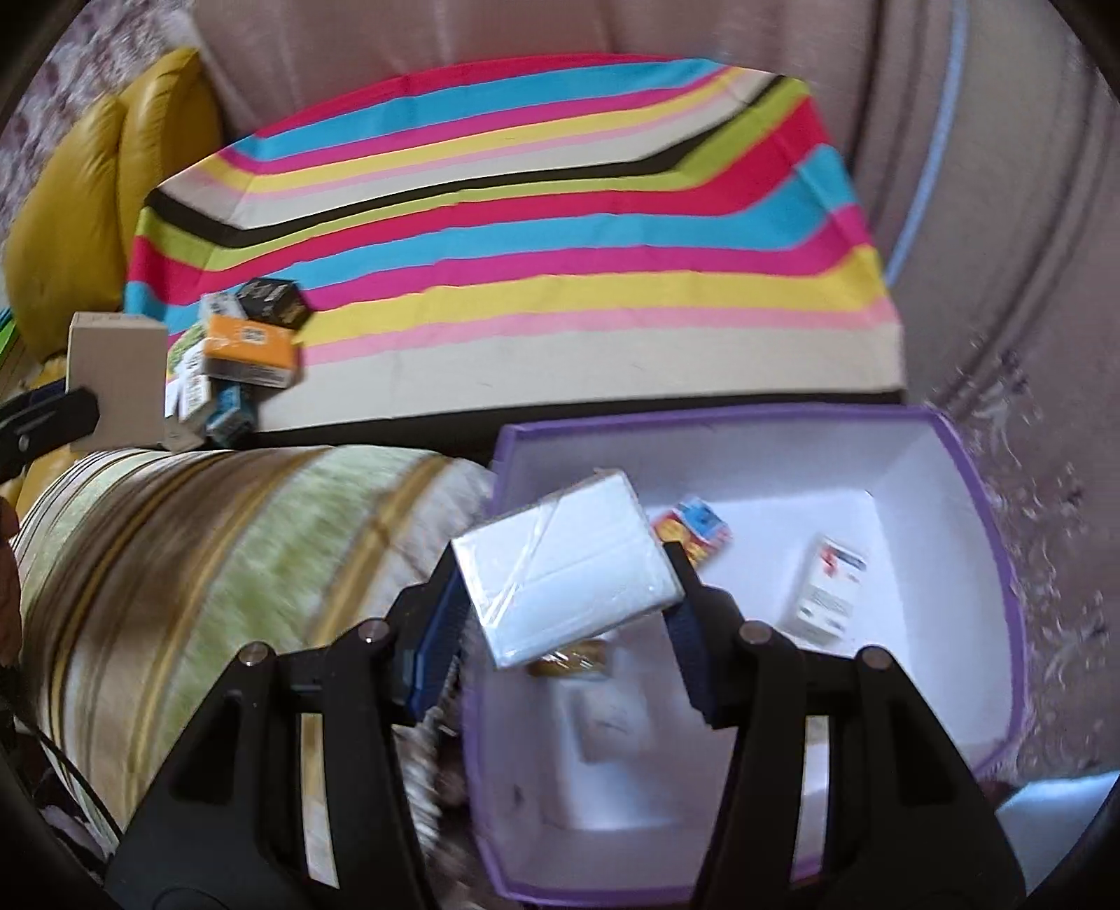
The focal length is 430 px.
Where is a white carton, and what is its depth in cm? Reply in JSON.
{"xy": [830, 589], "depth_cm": 23.0}
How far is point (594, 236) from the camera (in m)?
0.350
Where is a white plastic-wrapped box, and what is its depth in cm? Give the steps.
Pixel: (568, 568)
Opposite edges: (472, 605), (652, 532)
Span in the image = sqrt((652 - 472)**2 + (605 - 532)**2) = 194 px
True span ~ 4.3 cm
Distance from the camera = focal length * true span / span in the image = 430 * 4.3 / 194 = 9.5 cm
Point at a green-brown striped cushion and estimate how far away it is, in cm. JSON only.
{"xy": [211, 561], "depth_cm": 12.7}
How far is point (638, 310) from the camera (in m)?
0.287
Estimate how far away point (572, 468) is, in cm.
25.6
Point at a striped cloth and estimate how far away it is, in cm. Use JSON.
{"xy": [526, 246], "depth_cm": 34.6}
